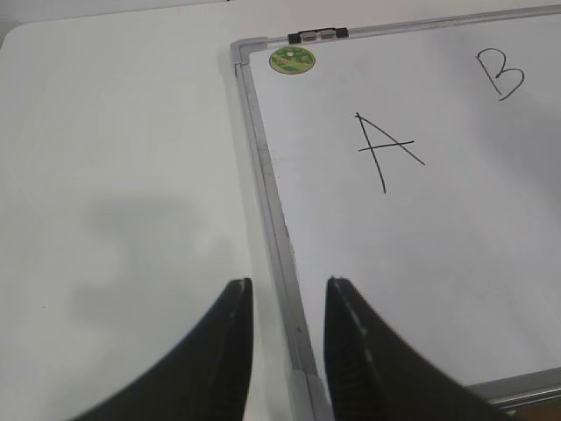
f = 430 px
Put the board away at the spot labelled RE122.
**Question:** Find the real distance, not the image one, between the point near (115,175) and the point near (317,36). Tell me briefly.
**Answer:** roughly 30 cm

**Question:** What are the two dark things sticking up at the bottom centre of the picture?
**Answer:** They're the two fingers of the gripper.

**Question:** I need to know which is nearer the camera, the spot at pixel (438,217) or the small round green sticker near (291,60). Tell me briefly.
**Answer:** Going with the spot at pixel (438,217).

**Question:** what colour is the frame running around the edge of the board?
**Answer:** grey

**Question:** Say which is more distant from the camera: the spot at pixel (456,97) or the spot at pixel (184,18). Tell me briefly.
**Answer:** I'd go with the spot at pixel (184,18).

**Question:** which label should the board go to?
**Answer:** RE122

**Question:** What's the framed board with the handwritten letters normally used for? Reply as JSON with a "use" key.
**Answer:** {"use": "writing and drawing with erasable markers"}

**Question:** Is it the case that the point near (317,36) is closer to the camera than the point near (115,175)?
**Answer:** no

